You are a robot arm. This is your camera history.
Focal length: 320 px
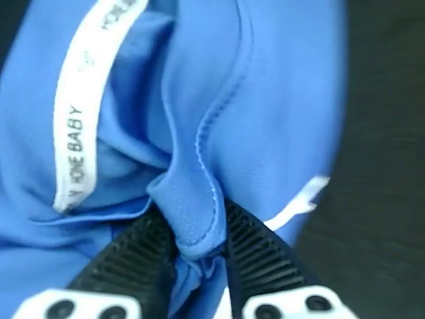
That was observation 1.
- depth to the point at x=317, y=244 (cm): 16.6
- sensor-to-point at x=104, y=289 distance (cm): 8.2
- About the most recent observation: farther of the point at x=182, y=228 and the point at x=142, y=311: point at x=182, y=228
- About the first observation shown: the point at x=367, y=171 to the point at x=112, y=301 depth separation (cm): 7.8
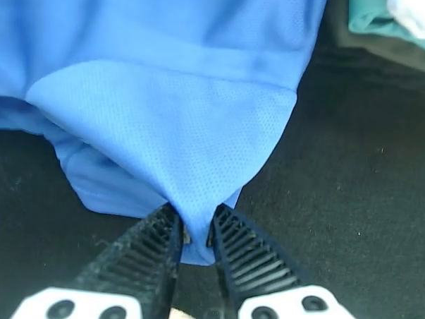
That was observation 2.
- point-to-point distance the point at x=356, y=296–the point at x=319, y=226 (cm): 6.8
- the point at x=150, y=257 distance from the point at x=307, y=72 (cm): 15.6
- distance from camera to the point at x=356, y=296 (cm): 25.1
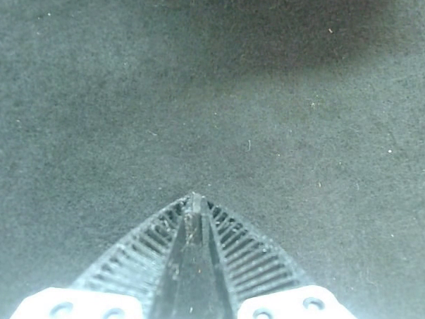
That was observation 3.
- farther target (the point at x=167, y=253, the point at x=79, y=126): point at x=79, y=126
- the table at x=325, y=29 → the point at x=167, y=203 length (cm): 11.0
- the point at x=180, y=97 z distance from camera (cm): 15.1
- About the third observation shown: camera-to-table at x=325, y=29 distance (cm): 15.1
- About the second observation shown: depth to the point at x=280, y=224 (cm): 23.4
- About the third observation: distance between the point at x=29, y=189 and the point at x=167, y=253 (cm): 8.8
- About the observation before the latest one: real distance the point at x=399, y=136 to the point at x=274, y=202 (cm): 9.3
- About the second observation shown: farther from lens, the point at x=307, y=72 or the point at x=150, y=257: point at x=307, y=72
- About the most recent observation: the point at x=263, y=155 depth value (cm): 14.6
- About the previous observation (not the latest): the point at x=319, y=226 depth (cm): 23.5
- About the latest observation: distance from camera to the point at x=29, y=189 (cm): 14.9
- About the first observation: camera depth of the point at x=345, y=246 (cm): 16.5
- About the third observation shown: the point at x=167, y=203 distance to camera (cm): 14.6
